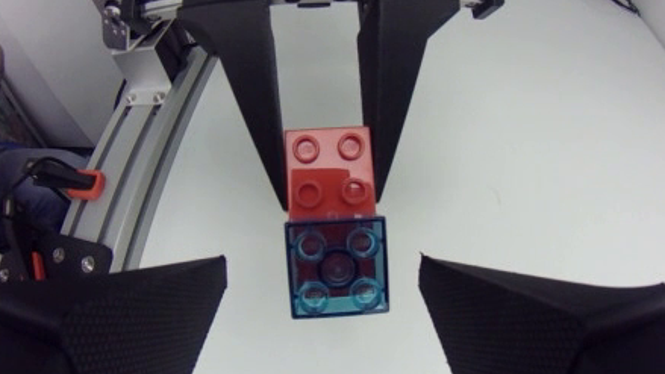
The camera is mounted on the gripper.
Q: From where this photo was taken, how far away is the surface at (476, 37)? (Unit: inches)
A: 16.3in.
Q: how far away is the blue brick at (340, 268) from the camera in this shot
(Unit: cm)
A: 10.2cm, roughly.
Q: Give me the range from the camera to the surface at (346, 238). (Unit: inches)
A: Approximately 4.1in.
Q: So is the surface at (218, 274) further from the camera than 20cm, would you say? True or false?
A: false
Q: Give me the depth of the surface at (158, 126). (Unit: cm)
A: Estimated at 30.1cm.
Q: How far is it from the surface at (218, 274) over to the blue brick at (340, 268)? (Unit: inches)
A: It's about 1.7in.
